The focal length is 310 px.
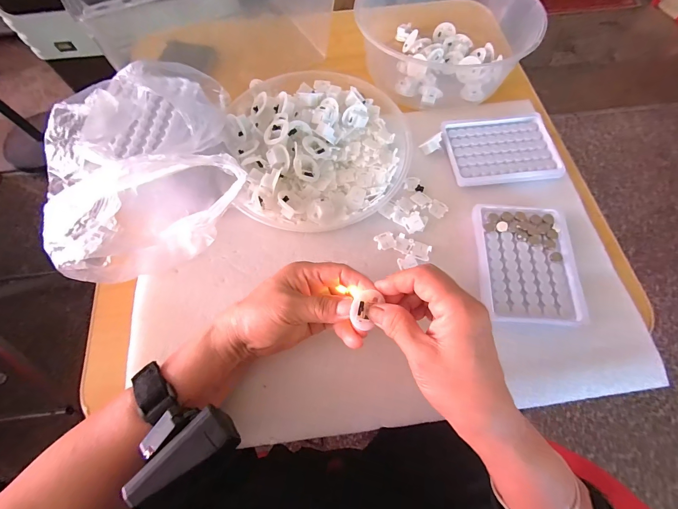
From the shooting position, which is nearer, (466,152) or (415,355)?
(415,355)

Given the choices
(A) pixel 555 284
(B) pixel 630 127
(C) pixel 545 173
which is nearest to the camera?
(A) pixel 555 284

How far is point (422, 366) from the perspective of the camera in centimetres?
20.5

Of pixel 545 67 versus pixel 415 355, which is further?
pixel 545 67

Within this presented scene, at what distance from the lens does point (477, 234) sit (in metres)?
0.336

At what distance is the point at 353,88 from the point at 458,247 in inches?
9.05

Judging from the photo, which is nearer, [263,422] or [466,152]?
[263,422]

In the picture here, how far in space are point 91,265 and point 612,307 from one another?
48.6 cm

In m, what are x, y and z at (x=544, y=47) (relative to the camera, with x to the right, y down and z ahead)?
(1.043, -1.050, 1.557)

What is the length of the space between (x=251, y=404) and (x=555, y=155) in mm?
444

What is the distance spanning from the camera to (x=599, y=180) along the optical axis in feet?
4.146

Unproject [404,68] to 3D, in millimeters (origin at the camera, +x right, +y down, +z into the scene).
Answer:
(97, -276, 456)

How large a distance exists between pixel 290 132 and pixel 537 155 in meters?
0.305

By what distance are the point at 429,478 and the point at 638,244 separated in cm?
131.1

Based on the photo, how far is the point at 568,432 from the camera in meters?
0.904

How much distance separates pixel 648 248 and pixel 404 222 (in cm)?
133.7

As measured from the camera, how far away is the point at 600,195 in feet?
4.067

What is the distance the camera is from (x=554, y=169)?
0.371 m

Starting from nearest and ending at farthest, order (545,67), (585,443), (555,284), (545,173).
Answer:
(555,284) → (545,173) → (585,443) → (545,67)

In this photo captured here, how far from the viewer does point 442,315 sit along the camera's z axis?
20.8cm

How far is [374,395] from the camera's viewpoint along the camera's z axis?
296mm

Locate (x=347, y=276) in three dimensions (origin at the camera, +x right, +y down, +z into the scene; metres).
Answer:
(0.007, 0.018, 0.260)

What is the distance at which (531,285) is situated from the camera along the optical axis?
1.030 ft
